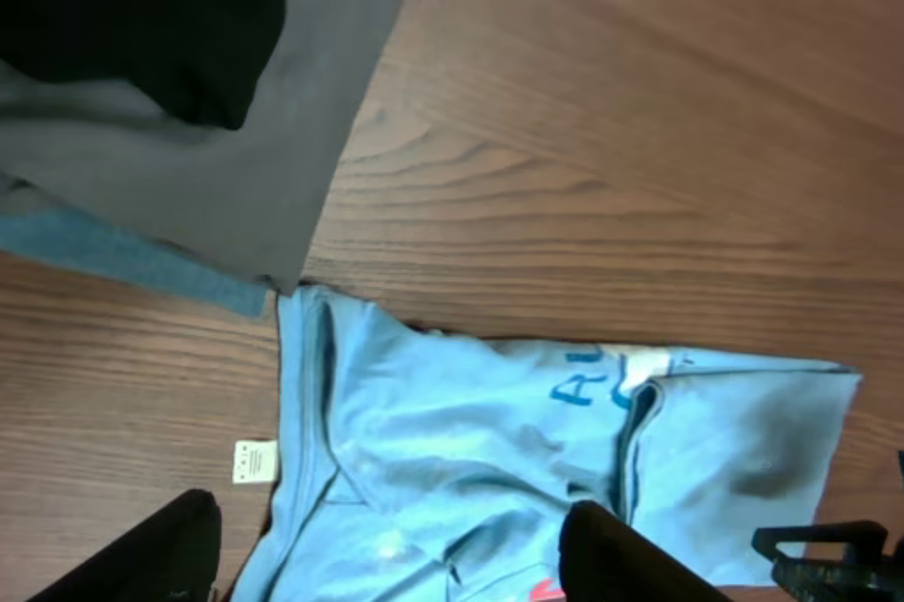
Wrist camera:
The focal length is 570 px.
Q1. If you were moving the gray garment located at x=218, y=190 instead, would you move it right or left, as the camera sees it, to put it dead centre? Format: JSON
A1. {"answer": "right"}

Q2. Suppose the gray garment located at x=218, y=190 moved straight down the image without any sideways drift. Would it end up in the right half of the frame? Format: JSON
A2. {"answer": "no"}

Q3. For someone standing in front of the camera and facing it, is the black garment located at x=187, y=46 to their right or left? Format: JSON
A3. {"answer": "right"}

